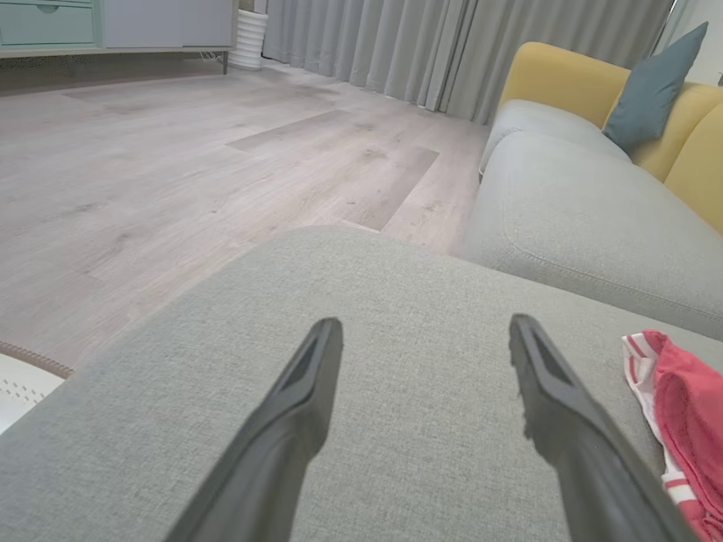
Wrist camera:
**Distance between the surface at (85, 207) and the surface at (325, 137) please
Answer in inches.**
Roughly 47.9 inches.

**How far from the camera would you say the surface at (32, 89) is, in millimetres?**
Roughly 1841 millimetres.

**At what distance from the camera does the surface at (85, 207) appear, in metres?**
Roughly 1.157 metres.

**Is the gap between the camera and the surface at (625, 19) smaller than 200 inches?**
Yes.

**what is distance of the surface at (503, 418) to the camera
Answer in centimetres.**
Roughly 25.8 centimetres.

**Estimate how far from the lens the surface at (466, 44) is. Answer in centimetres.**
Roughly 335.0 centimetres.

